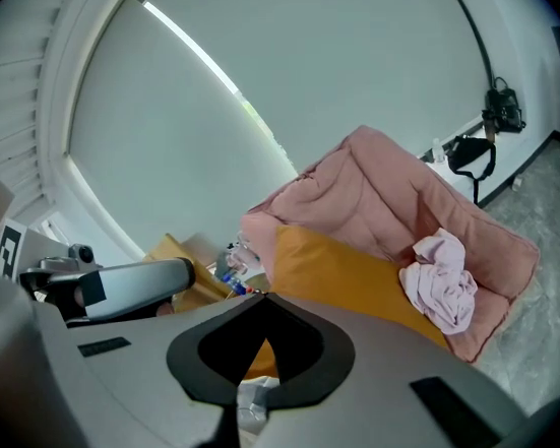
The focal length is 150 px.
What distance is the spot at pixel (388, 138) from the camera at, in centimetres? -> 44.2 cm or so.
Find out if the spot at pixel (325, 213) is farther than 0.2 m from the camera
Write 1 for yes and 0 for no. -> 1
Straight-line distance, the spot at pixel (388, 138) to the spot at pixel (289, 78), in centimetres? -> approx 50.0 cm
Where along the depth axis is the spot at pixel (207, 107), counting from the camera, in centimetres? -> I'd say 62.0 cm.
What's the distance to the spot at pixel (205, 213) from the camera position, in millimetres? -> I'd estimate 1017 mm.
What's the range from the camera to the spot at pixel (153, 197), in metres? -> Approximately 0.948 m.
